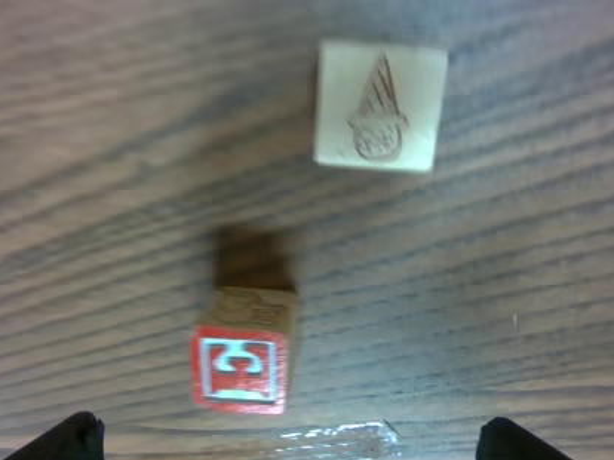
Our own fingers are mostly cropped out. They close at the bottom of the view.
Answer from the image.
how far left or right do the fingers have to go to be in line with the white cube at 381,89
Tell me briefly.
That's 0.019 m right.
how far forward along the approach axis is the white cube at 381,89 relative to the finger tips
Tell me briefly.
0.053 m from the fingertips.
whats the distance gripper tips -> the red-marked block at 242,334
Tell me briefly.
The fingertips are 0.054 m from the red-marked block at 242,334.
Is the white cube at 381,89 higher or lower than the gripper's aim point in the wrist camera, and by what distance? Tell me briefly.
Approximately 0.061 m up.
